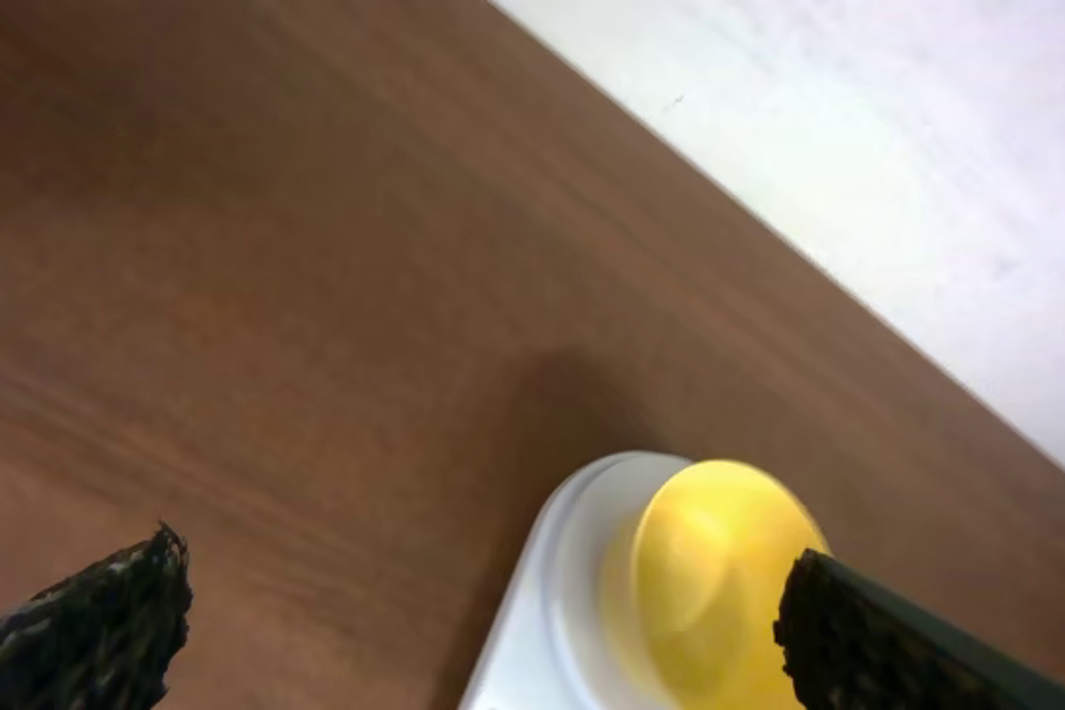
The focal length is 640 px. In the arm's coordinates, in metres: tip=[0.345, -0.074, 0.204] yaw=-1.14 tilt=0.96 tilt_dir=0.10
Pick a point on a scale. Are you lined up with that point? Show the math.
Scale: at (549, 669)
Going straight down, the gripper lands at: (275, 624)
Gap right in the picture ≈ 0.120 m
Gap up in the picture ≈ -0.018 m
Picture right, in the arm's axes = (cos(yaw), sin(yaw)) = (cos(-1.14), sin(-1.14)) = (0.418, -0.909)
Picture up, in the arm's axes = (-sin(yaw), cos(yaw)) = (0.909, 0.418)
Move = gap right × picture right + gap up × picture up = 0.120 × (0.418, -0.909) + (-0.018) × (0.909, 0.418) = (0.034, -0.117) m
New position = tip + move = (0.345, -0.074) + (0.034, -0.117) = (0.379, -0.191) m
Length of the move = √(0.034² + (-0.117)²) = 0.122 m
Lined up (within 0.02 m)? 0.122 ≥ 0.02, so no
